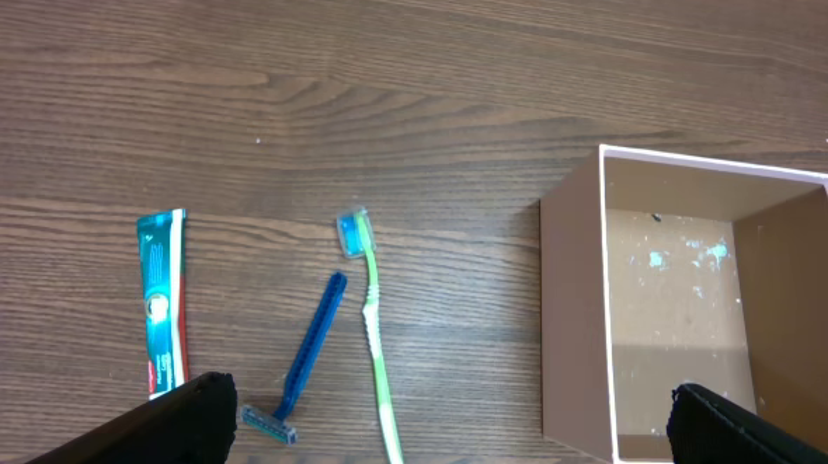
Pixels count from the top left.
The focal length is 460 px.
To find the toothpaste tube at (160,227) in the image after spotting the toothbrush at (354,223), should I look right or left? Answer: left
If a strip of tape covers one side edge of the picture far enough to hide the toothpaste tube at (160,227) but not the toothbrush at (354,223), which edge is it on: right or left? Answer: left
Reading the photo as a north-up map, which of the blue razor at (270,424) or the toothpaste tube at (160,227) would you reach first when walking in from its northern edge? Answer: the toothpaste tube
